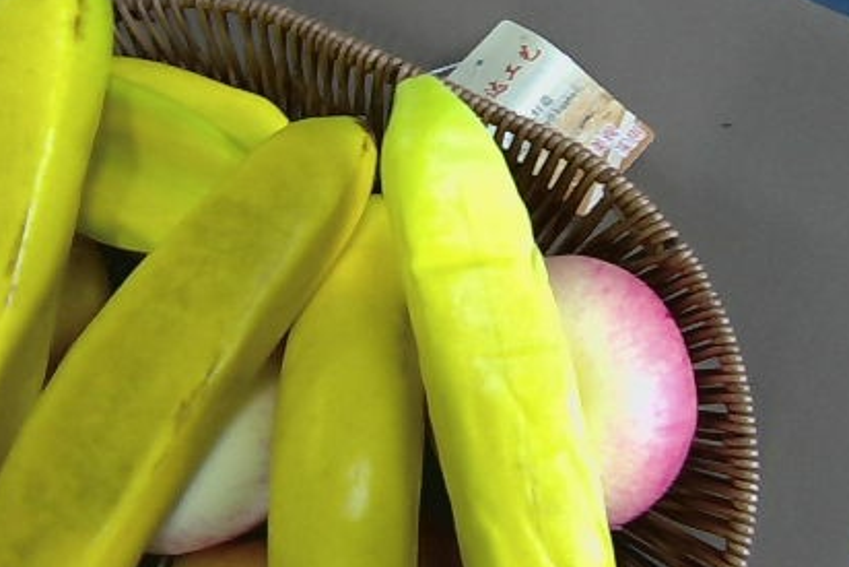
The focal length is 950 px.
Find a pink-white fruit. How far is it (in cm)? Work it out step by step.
Pixel: (629, 345)
Edge pixels: (606, 262), (663, 494)
Span in pixels = sqrt((663 - 606)^2 + (494 - 262)^2) = 239 px
Physical span ≈ 6.7 cm
Depth = focal length * physical span / span in pixels = 950 * 6.7 / 239 = 26.6 cm
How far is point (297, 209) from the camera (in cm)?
26.2
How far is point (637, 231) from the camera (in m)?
0.300
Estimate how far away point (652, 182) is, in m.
0.341
